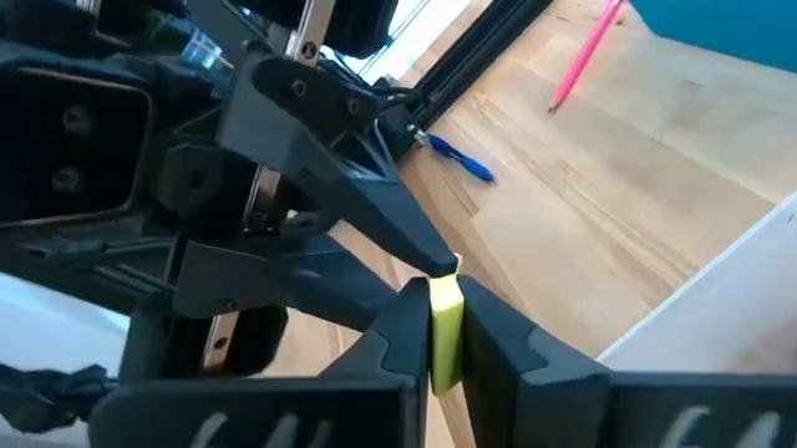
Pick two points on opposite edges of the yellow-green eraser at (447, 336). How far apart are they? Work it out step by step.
Actual size ≈ 2.6 cm
Opposite edges: (446, 277), (448, 390)
Apparent size = √((448 - 446)² + (390 - 277)²) = 113 px
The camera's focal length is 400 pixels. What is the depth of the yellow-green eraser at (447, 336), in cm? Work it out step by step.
Distance = focal length × actual size / apparent size = 400 × 2.6 / 113 = 9.2 cm
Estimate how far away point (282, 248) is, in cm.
14.1
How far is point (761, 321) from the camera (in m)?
0.170
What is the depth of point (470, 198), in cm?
36.3
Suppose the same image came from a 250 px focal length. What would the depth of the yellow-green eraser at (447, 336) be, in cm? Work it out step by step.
Distance = focal length × actual size / apparent size = 250 × 2.6 / 113 = 5.8 cm
